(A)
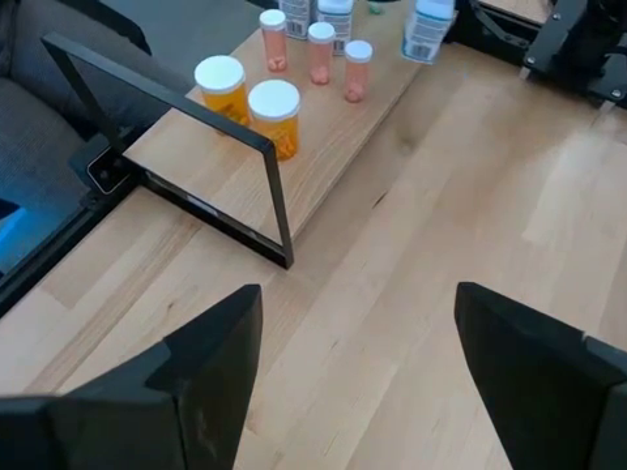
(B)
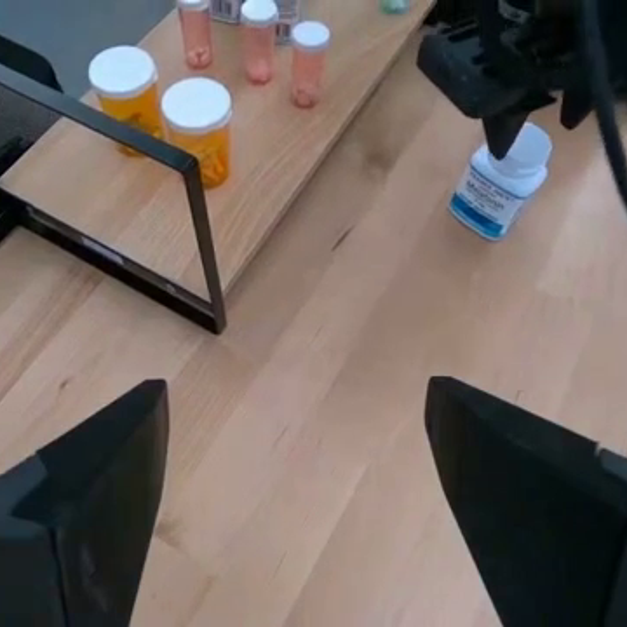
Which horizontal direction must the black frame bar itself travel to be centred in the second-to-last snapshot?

right

